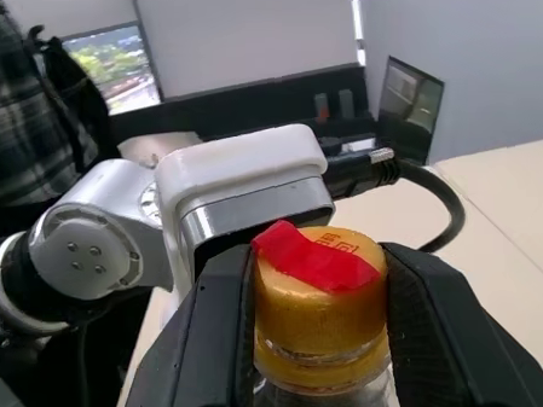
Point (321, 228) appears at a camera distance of 10.7 cm.
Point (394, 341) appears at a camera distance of 8.5 cm.
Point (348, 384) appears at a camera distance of 9.7 cm.
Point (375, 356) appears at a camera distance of 9.7 cm.
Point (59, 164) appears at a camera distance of 73.9 cm.
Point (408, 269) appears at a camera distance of 7.9 cm.
